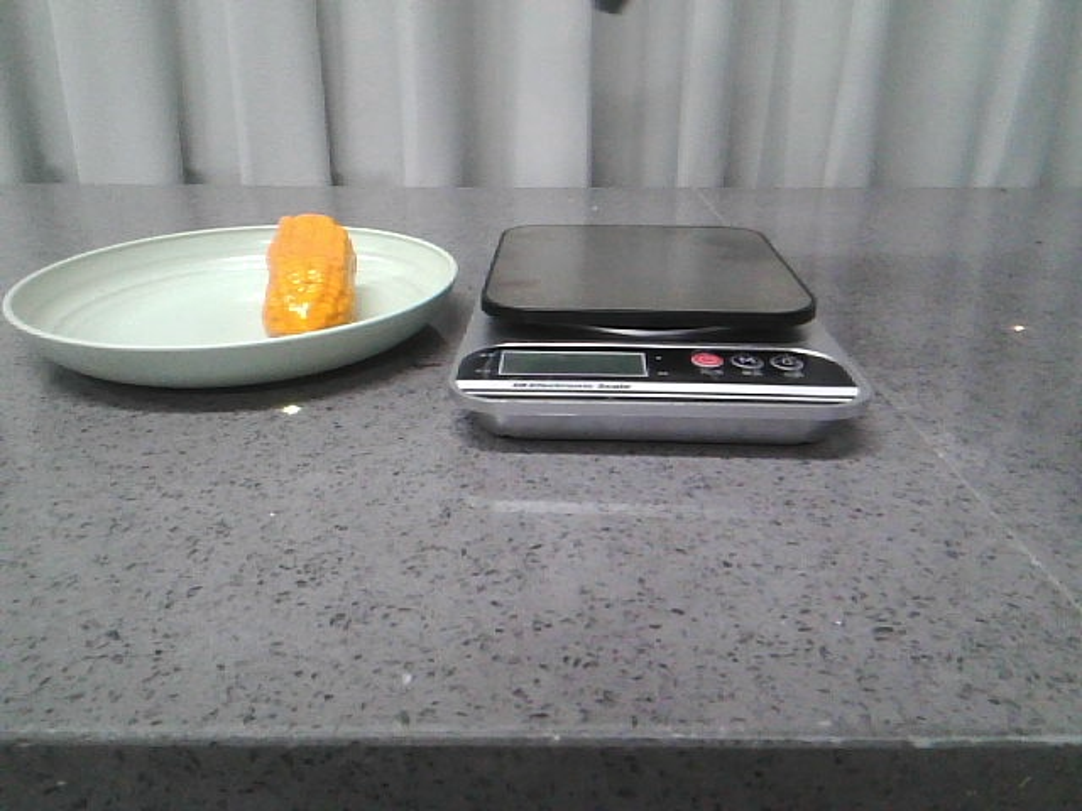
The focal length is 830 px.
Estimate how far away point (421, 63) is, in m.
0.722
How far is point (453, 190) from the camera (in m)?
0.772
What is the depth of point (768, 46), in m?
0.770
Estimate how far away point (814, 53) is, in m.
0.779
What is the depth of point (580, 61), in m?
0.720
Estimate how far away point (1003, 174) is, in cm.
75.5
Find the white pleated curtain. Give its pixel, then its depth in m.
(95, 93), 0.731 m
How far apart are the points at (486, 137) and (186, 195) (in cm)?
29.1
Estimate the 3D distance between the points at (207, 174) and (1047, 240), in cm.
83.8
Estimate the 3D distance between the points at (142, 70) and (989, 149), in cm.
75.9
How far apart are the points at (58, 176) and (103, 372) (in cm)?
63.5
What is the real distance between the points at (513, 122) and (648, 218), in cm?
16.6
